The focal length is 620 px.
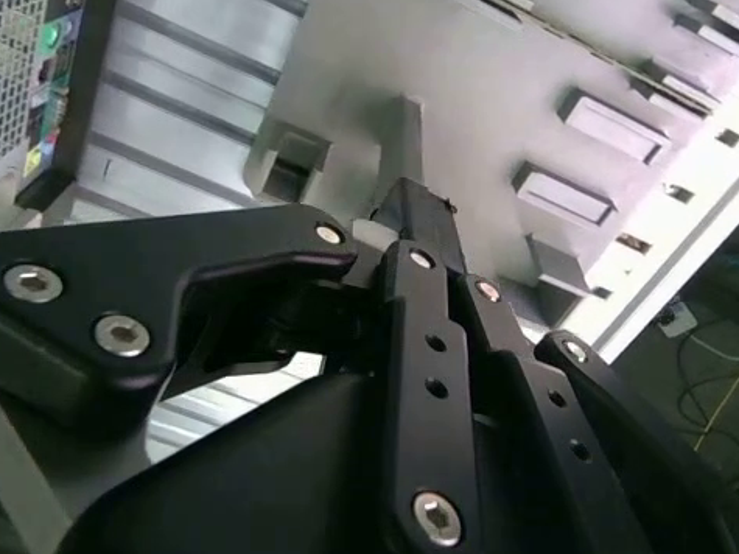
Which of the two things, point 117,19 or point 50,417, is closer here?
point 50,417

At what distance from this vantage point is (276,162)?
332mm

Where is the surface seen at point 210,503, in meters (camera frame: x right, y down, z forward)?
(-0.016, 0.023, 0.064)

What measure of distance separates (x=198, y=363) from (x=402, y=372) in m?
0.04

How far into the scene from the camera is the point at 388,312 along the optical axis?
10.5 centimetres

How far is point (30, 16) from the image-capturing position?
0.25 m

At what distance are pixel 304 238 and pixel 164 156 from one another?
10.89 inches

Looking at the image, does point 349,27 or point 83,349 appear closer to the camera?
point 83,349

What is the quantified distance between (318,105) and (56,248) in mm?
266

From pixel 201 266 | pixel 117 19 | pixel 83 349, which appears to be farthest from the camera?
pixel 117 19

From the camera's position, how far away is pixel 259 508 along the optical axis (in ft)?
0.22

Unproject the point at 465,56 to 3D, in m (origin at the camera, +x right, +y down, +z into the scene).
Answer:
(0.050, -0.113, 0.311)

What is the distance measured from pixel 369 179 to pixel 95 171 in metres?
0.17

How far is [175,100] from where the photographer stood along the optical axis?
339mm

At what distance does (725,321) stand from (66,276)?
5.151ft

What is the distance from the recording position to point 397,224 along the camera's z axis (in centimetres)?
14.9

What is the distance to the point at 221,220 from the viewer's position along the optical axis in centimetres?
10.4

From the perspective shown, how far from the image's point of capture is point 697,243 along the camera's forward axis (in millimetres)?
376

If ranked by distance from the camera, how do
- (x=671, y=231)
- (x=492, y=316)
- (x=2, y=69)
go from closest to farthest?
(x=492, y=316) < (x=2, y=69) < (x=671, y=231)

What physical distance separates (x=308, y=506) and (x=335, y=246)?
0.06 meters

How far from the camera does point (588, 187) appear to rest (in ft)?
1.15

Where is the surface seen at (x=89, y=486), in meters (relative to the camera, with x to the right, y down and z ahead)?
(-0.031, 0.023, 0.069)

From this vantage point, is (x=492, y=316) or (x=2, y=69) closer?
(x=492, y=316)
